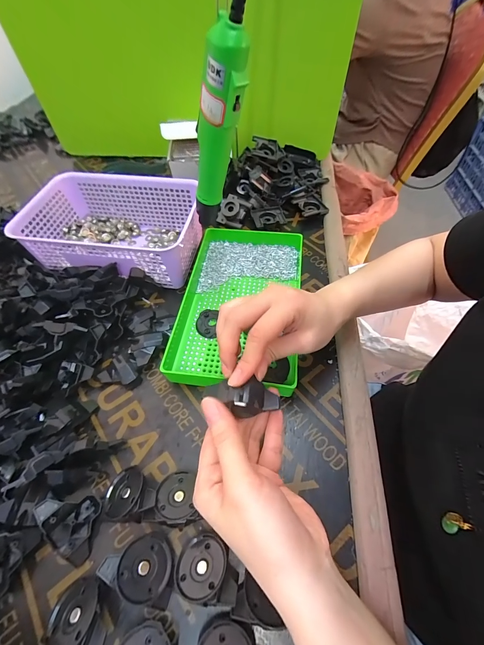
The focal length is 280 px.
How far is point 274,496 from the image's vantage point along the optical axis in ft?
0.54

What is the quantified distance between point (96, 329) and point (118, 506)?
19.6 cm

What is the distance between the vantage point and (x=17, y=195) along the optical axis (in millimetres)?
571

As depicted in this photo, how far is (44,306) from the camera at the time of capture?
327 mm

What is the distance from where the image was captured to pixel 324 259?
0.44 metres

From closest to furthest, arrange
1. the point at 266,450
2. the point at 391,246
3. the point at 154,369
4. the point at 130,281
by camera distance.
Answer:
1. the point at 266,450
2. the point at 154,369
3. the point at 130,281
4. the point at 391,246

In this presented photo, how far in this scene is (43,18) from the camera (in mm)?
415

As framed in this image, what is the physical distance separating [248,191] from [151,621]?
53.2 centimetres

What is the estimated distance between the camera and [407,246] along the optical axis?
1.185ft

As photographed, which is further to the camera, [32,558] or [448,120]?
[448,120]

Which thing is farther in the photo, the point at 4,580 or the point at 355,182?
the point at 355,182

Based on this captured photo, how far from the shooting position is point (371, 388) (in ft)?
1.71

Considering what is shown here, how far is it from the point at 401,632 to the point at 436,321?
50.4 cm

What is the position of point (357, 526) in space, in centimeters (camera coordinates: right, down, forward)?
(10.1, 17.8, 24.5)

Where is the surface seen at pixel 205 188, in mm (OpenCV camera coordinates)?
(-44, -159, 332)

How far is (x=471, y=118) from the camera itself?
895 mm

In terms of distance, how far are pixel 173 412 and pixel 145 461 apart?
0.176ft

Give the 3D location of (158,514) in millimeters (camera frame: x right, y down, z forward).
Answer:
(-70, 163, 238)

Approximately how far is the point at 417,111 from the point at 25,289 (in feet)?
3.88

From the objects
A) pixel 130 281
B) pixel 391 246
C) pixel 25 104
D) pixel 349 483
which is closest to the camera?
pixel 349 483

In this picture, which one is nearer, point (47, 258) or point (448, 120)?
point (47, 258)

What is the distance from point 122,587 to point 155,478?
0.261 ft

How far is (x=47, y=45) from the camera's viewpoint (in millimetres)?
454
